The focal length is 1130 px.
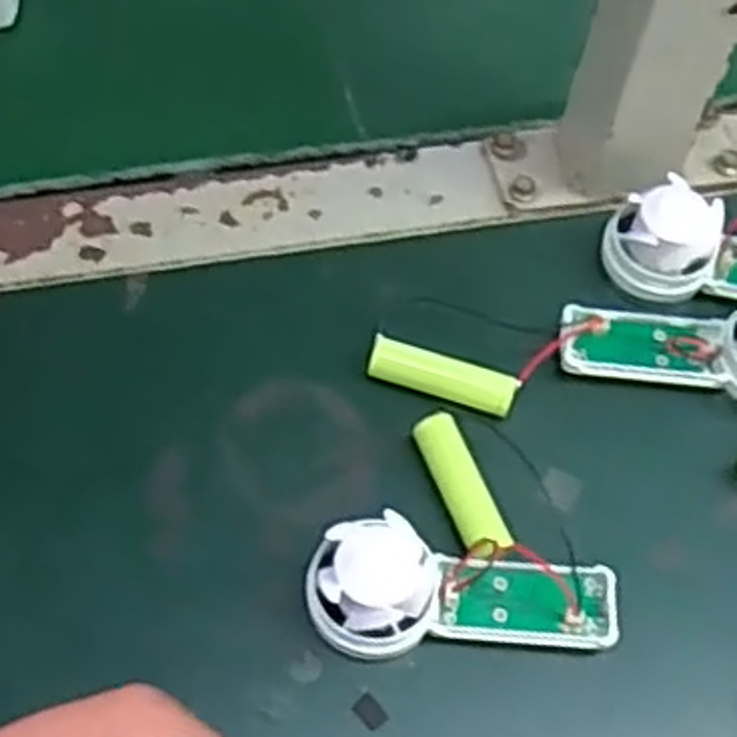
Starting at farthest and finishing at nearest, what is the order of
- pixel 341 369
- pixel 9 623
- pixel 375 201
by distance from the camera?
pixel 375 201 > pixel 341 369 > pixel 9 623

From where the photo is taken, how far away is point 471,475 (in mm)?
373

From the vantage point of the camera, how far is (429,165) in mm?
448

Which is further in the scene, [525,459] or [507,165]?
[507,165]

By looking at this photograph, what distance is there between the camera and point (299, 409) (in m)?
0.38

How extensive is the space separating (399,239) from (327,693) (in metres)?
0.17

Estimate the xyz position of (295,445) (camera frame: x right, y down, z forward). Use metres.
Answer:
(-0.025, 0.026, 0.379)

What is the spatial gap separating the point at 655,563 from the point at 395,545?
0.09m

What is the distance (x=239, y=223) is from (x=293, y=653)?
0.17m

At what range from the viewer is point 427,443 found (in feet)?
1.24

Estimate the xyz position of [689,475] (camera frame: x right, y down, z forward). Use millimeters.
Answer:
(109, 36, 388)

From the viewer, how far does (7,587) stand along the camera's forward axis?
0.36 m

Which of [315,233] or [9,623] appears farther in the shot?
[315,233]

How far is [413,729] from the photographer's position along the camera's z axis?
34.3cm

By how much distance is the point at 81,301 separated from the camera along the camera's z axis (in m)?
0.40

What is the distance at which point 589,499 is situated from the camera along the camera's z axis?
0.38 meters

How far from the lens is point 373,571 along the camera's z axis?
331 millimetres

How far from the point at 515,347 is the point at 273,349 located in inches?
3.39

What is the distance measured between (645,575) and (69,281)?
0.22m

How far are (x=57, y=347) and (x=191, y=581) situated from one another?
96 millimetres

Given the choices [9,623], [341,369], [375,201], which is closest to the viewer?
[9,623]

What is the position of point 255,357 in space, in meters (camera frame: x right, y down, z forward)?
(-0.040, -0.004, 0.392)

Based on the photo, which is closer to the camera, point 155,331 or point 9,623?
point 9,623
